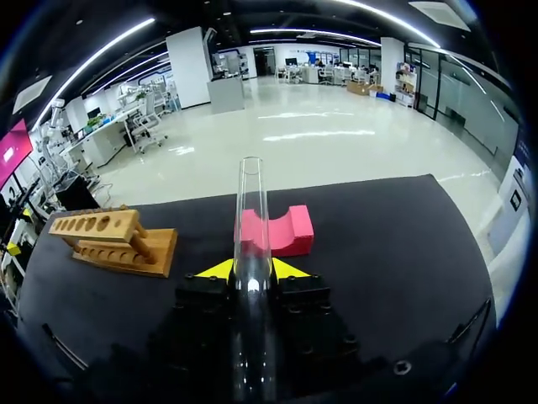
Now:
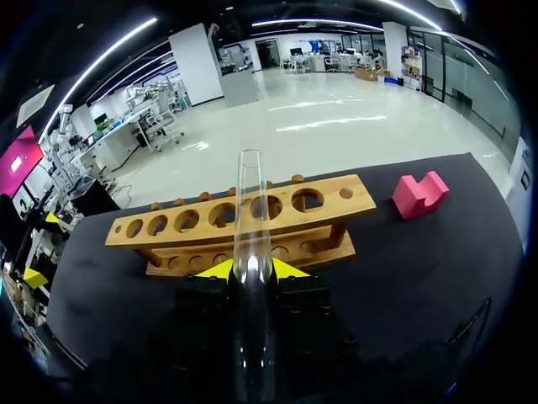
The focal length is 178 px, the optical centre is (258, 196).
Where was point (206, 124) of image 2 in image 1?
[190, 129]
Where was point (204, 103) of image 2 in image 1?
[192, 107]
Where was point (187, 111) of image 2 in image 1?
[176, 114]
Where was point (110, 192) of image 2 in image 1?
[92, 189]
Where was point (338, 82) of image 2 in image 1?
[330, 95]
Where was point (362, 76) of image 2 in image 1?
[354, 90]
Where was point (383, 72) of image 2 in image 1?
[376, 87]
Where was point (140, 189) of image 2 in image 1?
[120, 189]
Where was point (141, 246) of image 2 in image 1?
[59, 237]
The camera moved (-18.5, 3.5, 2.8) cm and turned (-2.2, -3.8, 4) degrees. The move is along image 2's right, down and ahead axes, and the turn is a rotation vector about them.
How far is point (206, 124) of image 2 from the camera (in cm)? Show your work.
In image 1: (190, 129)
Lens distortion: too large to triangulate
Estimated depth: about 288.5 cm
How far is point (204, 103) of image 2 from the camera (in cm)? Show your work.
In image 1: (192, 107)
Lens distortion: too large to triangulate
Estimated depth: about 429.1 cm
